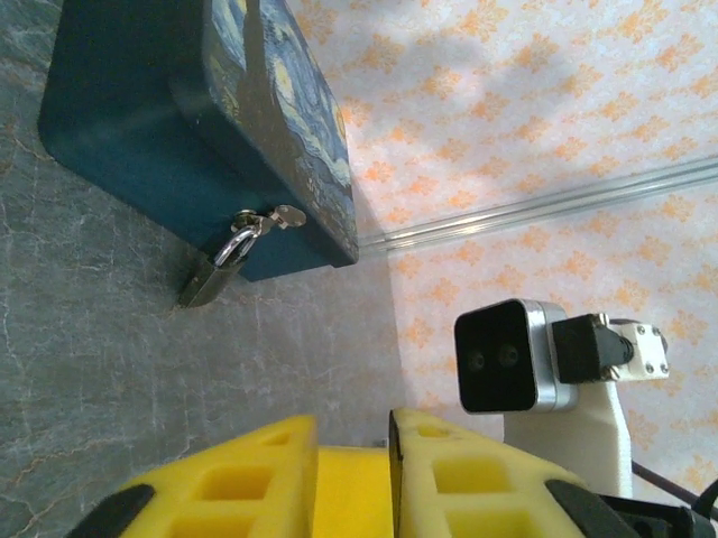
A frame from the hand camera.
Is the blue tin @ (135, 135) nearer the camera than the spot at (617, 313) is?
yes
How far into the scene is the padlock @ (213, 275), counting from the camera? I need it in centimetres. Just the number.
21.3
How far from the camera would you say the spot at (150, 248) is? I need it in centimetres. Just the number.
21.0
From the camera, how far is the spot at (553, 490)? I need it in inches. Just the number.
2.4
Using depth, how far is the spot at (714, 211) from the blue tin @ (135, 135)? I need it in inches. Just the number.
36.6
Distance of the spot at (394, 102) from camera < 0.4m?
no
